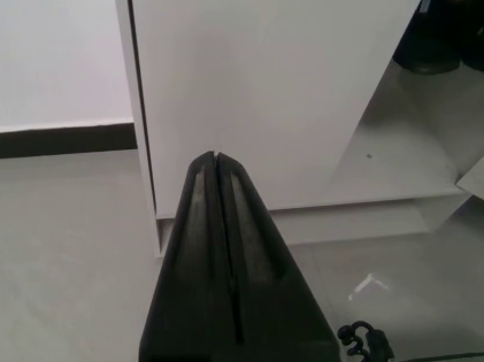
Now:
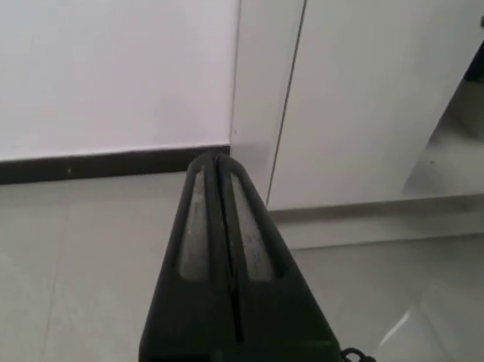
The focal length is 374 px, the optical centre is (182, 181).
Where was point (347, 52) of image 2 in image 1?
[207, 38]
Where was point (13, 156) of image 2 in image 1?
out of view
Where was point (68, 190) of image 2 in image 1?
out of view
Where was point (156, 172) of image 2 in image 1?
[64, 153]
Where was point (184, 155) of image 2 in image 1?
[92, 135]
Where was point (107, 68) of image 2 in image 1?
out of view
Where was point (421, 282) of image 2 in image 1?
[341, 293]
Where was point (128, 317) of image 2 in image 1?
[0, 331]
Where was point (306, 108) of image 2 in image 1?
[168, 110]
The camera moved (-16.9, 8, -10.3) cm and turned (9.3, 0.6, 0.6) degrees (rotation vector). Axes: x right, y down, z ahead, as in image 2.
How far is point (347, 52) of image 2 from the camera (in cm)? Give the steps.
In image 1: (207, 38)
Lens distortion: small
With the camera's turn undone = (207, 38) rotated by (-9.3, -0.6, -0.6) degrees = (201, 104)
Disparity in x = 201 - 347 = -146 px
Pixels from centre = 201 - 182 = 19 px
Depth = (focal length · move right - pixels from centre · move ahead) / disparity = (374 · (-16.9) - 19 · (-10.3)) / (-146) = (-6320.6 - (-195.7)) / (-146) = -6124.9 / (-146) = 42.0 cm
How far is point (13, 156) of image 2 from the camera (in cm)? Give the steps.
In image 1: out of view, so can't triangulate
Estimated depth ≈ 72.5 cm
